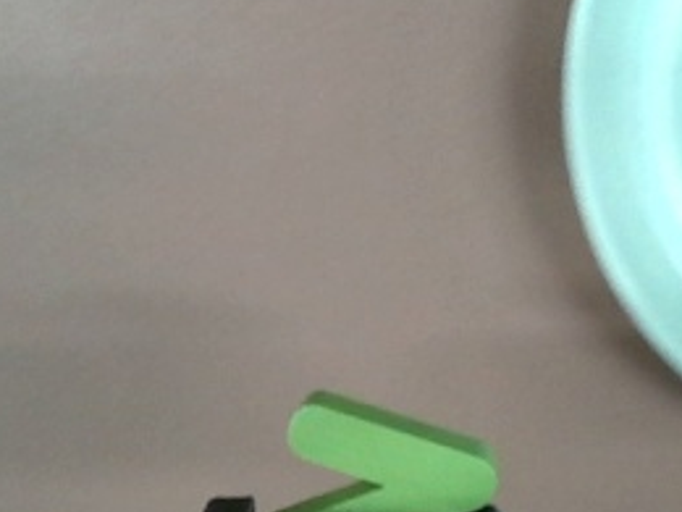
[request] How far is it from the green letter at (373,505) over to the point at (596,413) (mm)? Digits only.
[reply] 148
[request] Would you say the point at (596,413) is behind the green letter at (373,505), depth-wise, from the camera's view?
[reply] yes
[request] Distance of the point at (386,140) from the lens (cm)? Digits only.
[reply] 27.4
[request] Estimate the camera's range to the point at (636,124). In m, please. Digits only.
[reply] 0.254
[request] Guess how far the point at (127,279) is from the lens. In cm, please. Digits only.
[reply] 29.0
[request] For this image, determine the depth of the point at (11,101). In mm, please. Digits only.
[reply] 282
